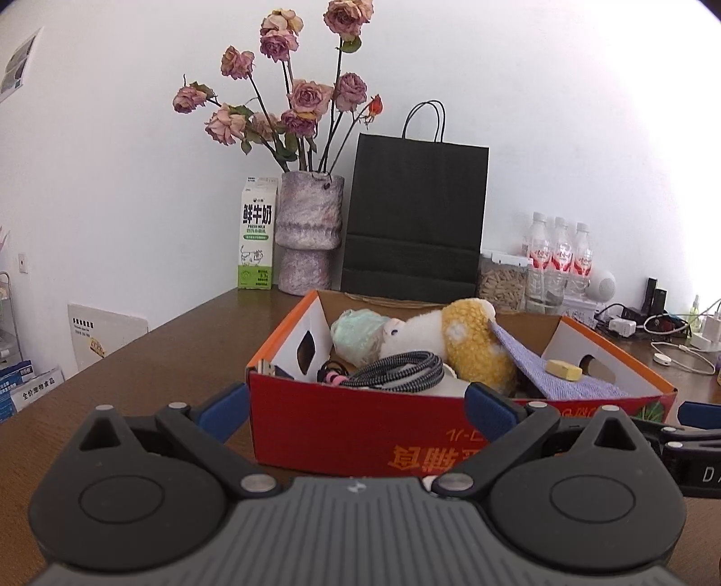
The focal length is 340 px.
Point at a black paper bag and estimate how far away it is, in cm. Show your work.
Pixel: (417, 194)
Edge pixels: (349, 213), (481, 226)
Size in the image = √((481 − 349)² + (226 − 213)²) = 133 px
Physical size ≈ 24.8 cm
Depth = focal length × physical size ÷ size in the image = 340 × 24.8 ÷ 133 = 63.4 cm
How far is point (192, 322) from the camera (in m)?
0.450
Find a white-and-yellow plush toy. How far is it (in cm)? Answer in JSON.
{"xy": [456, 332], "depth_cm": 29.5}
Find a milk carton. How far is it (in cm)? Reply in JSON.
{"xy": [259, 194], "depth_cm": 63.2}
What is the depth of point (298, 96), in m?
0.469
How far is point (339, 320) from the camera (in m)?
0.362
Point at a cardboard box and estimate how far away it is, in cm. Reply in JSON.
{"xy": [309, 426], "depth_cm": 18.3}
